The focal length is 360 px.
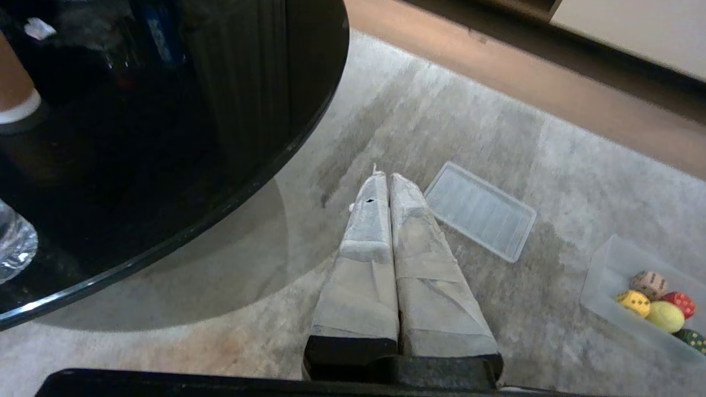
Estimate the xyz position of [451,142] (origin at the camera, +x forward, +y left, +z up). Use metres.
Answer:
(1.023, -0.282, 0.177)

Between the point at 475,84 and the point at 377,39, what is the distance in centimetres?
37.9

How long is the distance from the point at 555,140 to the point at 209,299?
41.46 inches

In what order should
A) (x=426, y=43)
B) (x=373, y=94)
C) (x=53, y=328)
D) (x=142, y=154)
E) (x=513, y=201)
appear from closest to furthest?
(x=142, y=154) < (x=53, y=328) < (x=513, y=201) < (x=373, y=94) < (x=426, y=43)

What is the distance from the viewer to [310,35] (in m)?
0.502

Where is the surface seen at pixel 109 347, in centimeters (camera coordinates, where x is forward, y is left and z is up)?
(63.7, 43.8, -25.7)

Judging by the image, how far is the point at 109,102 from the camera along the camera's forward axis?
0.390 meters

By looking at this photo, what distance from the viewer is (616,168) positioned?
3.455 feet

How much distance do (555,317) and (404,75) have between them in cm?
82.4

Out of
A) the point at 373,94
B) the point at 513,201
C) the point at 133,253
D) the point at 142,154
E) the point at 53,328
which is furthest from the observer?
the point at 373,94

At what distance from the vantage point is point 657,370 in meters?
0.737

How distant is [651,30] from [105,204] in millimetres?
1569

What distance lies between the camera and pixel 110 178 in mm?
338

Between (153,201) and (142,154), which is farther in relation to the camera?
(142,154)

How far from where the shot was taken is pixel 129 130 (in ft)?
1.220

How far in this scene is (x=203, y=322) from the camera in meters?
0.679

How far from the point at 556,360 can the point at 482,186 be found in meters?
0.435

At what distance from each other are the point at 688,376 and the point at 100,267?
3.461 ft

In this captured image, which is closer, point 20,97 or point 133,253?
point 133,253

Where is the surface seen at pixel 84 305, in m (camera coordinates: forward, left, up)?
(0.663, 0.503, -0.190)

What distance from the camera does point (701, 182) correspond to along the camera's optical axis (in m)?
1.069

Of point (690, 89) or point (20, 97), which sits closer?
point (20, 97)

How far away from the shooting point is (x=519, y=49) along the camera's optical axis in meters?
1.351
